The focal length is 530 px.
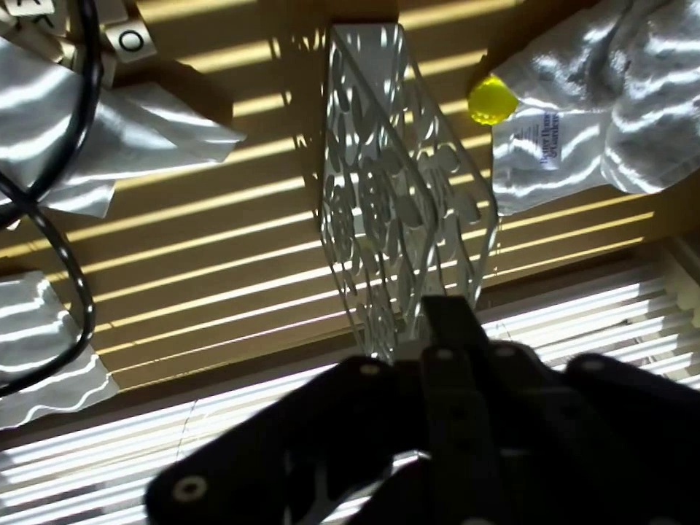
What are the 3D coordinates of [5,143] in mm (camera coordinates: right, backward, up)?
(-180, -281, 62)

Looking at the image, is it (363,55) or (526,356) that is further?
(363,55)

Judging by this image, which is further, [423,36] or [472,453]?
[423,36]

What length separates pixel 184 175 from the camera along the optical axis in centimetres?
33.7

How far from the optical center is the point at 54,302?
15.03 inches

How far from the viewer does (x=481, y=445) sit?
0.292ft

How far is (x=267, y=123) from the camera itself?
0.33 meters

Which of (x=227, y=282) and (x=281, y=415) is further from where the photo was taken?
(x=227, y=282)

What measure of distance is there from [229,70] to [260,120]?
3.6cm

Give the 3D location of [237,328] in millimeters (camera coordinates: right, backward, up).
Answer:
(-96, -457, -57)

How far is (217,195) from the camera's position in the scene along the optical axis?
35.4cm

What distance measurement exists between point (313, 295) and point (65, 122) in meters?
0.23

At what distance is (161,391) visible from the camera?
1.611 ft

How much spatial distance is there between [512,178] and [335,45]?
0.574 ft

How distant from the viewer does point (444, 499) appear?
0.245 ft

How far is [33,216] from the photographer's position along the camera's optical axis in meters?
0.31

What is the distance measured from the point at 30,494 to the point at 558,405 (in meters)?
0.51
